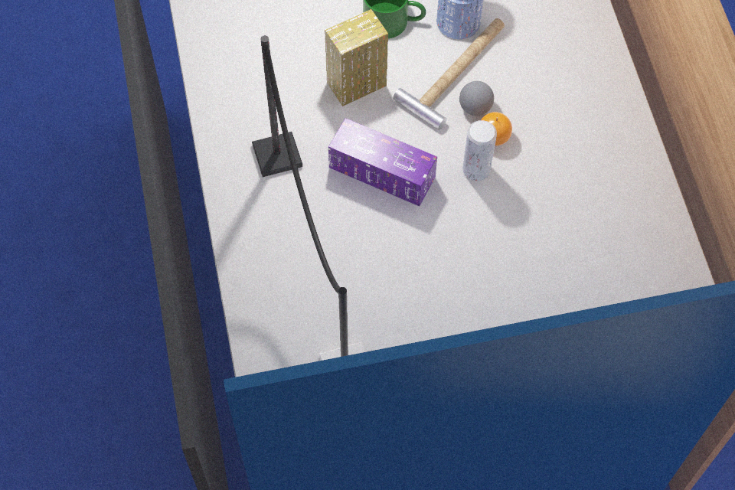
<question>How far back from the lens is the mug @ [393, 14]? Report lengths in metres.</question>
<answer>2.54</answer>
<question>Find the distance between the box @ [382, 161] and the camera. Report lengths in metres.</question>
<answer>2.38</answer>
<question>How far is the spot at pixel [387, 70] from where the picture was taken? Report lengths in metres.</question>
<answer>2.50</answer>
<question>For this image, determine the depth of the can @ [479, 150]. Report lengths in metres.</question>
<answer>2.35</answer>
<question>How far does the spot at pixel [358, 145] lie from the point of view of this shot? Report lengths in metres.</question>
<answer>2.40</answer>
